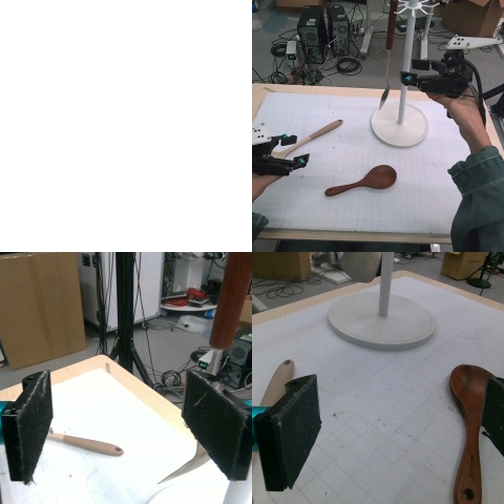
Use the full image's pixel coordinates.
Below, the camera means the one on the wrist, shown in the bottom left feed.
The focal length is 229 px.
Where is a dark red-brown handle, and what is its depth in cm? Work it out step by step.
Position in the image: (233, 294)
Endpoints: (219, 295), (244, 302)
Size in the image = √((244 - 219)² + (302 - 295)²) = 26 px
Real size ≈ 1.8 cm
Distance from the camera = focal length × real size / size in the image = 229 × 1.8 / 26 = 15.9 cm
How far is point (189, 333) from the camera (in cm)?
238.5
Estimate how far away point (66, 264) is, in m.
1.802
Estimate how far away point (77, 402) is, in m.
0.614
